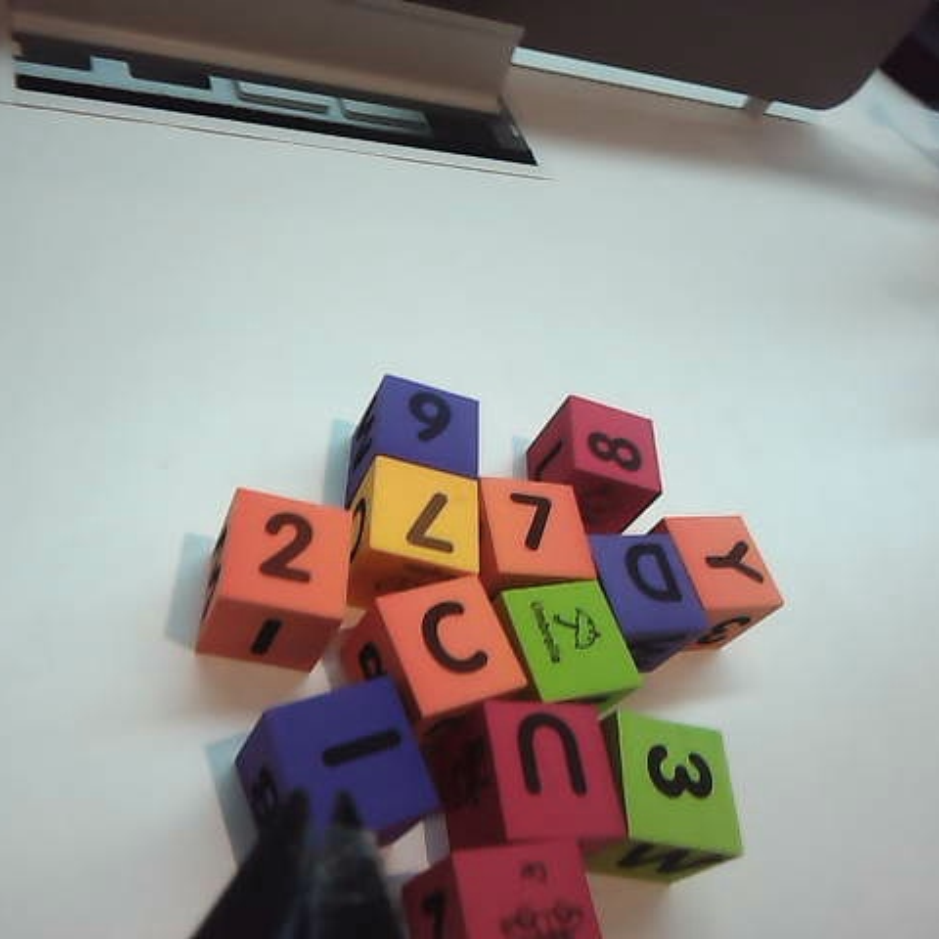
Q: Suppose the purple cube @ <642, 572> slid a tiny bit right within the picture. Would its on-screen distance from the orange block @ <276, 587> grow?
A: Yes
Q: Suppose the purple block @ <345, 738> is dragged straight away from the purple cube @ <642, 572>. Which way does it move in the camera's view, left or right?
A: Left
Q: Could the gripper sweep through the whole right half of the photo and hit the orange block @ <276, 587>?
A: No
